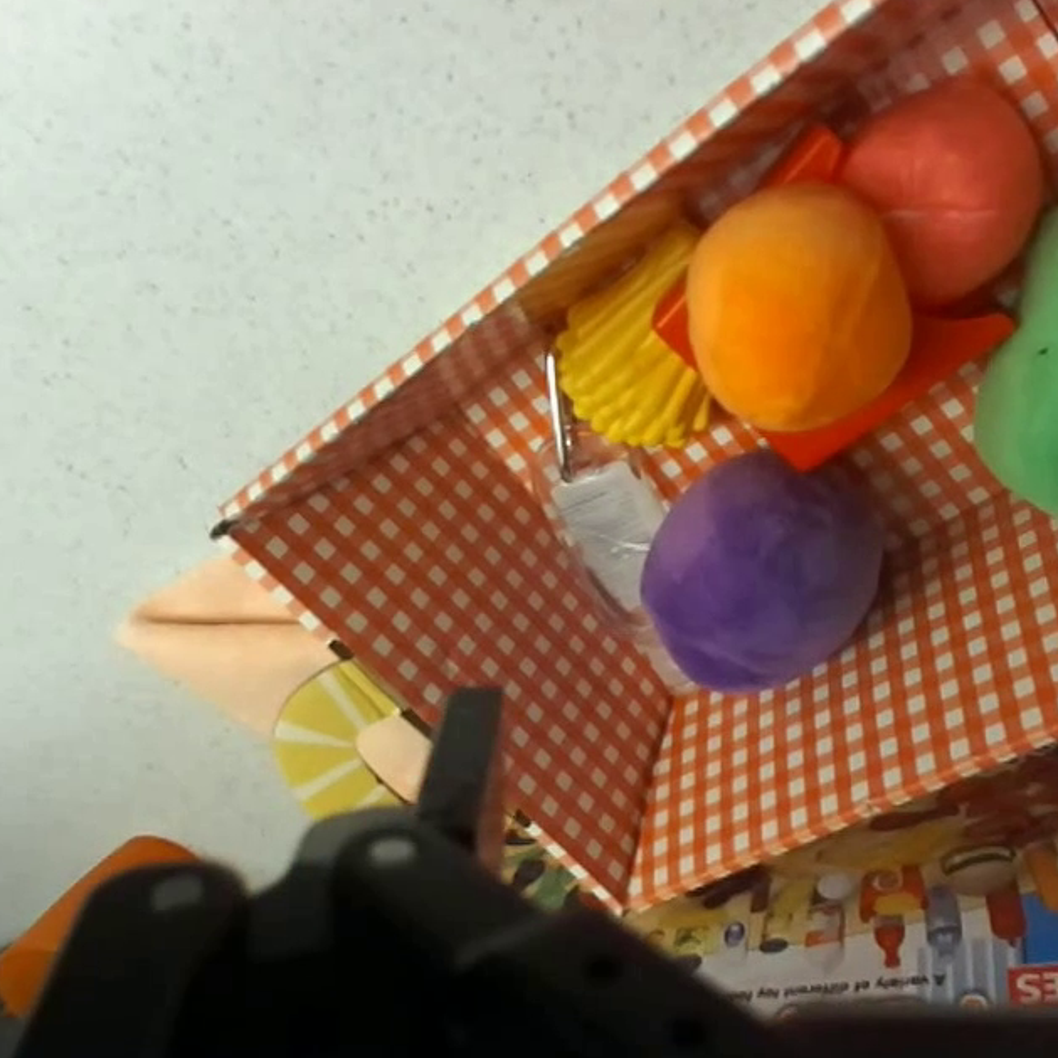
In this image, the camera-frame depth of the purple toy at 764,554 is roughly 34.4 cm.
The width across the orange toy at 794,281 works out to 5.2 cm.
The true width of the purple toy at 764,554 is 7.3 cm.
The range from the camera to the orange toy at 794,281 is 28.3 cm.
